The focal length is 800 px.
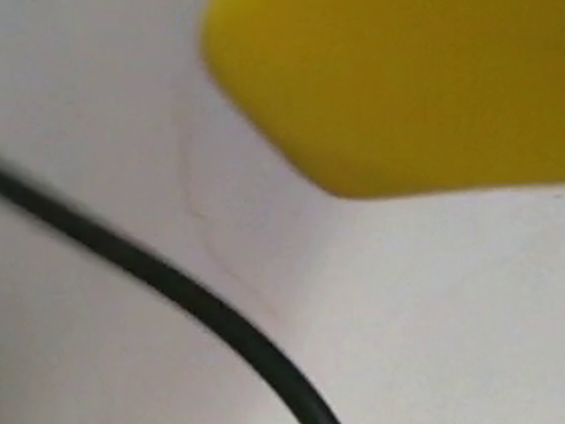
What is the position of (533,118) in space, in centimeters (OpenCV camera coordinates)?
(1.3, -0.5, 4.1)

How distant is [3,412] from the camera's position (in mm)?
324

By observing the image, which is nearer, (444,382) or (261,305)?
(444,382)

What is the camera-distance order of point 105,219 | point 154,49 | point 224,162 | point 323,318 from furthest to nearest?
point 154,49 > point 224,162 > point 105,219 > point 323,318

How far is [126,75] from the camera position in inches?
18.88

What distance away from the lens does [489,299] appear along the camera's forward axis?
0.373 metres

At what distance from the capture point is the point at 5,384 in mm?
333

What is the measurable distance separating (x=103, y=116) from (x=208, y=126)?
0.056 meters

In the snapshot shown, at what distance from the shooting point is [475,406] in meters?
0.331

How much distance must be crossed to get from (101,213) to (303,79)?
366 millimetres

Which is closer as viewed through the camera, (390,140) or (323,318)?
(390,140)

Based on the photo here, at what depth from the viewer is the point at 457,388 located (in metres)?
0.337

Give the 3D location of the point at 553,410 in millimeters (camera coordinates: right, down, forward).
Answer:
(119, 87, 330)

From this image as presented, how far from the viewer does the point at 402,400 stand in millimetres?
332

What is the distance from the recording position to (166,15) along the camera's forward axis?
0.524m

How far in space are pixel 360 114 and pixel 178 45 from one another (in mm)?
470

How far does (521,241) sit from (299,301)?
123 mm

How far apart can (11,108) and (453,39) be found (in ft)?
1.453

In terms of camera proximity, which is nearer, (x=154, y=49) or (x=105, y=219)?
(x=105, y=219)

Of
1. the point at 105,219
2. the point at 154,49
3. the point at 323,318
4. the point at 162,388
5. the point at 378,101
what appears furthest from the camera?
the point at 154,49

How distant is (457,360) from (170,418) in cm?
12.8

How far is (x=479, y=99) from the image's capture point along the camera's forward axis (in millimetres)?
42

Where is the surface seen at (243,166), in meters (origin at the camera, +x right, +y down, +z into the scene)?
(-0.019, -0.023, 0.430)
